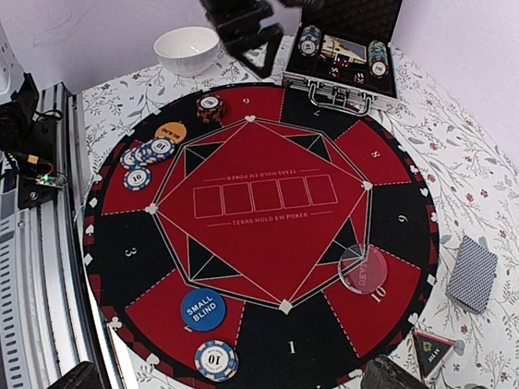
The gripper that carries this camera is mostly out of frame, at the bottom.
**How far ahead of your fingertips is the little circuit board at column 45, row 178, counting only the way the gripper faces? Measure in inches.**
13.3 in

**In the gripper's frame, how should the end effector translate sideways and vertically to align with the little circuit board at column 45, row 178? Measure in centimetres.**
left by 27.2 cm; down by 3.3 cm

